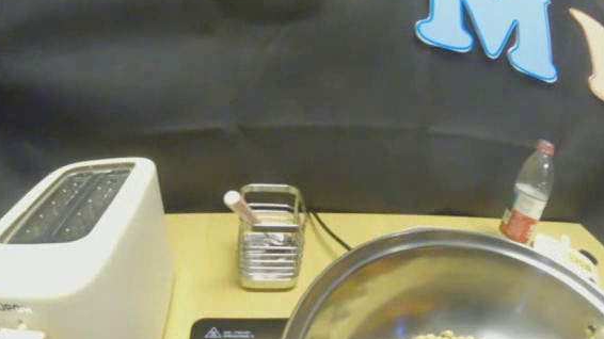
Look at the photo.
For my depth test, please say which of the point at column 80, row 235 and the point at column 114, row 212 is the farther object.
[a] the point at column 80, row 235
[b] the point at column 114, row 212
Answer: b
Is it the point at column 137, row 271 or the point at column 193, row 61 that's farther from the camera?
[a] the point at column 193, row 61
[b] the point at column 137, row 271
Answer: a
Depth to the point at column 120, row 5, please.
[a] 24 centimeters
[b] 37 centimeters
Answer: b
Could you estimate how far the point at column 450, row 194 is from the camera?
[a] 61 centimeters
[b] 100 centimeters
[c] 166 centimeters
Answer: a
what is distance between the point at column 450, row 194 and the point at column 193, row 61
[a] 26 centimeters
[b] 50 centimeters
Answer: b
Need depth of the point at column 315, row 144 from the camera.
[a] 52 centimeters
[b] 24 centimeters
Answer: a
